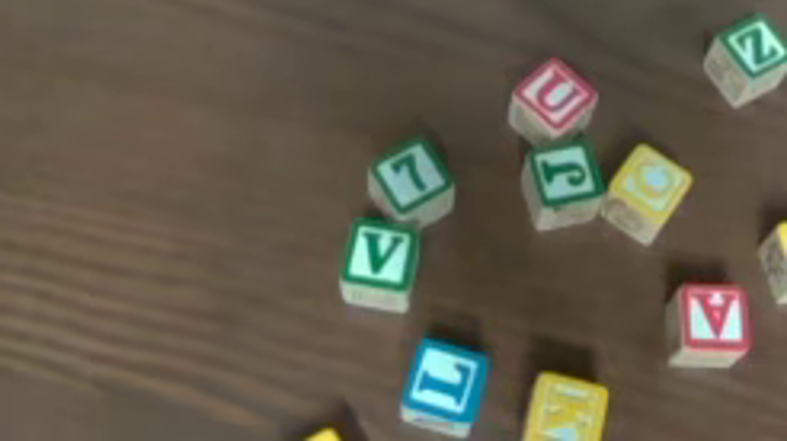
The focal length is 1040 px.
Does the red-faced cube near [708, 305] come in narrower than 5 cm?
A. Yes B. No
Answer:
A
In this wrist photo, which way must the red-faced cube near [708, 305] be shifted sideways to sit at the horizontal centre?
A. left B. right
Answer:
A
